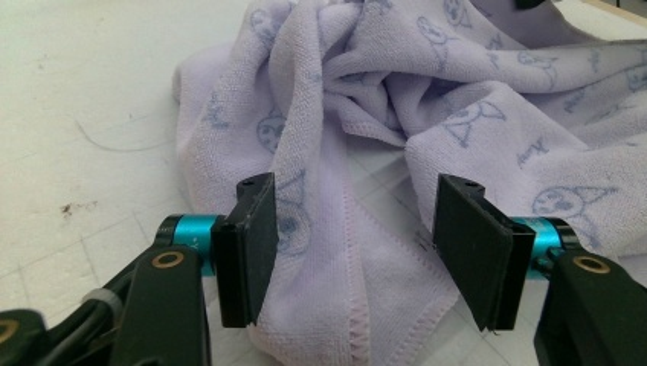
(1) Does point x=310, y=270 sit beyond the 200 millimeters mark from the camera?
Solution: No
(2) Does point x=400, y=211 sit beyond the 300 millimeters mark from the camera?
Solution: No
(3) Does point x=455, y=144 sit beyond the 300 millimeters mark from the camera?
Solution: No
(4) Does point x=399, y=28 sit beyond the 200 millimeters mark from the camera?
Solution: No
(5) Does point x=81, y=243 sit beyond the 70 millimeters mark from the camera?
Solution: Yes
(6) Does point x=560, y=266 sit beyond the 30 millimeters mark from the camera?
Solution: Yes
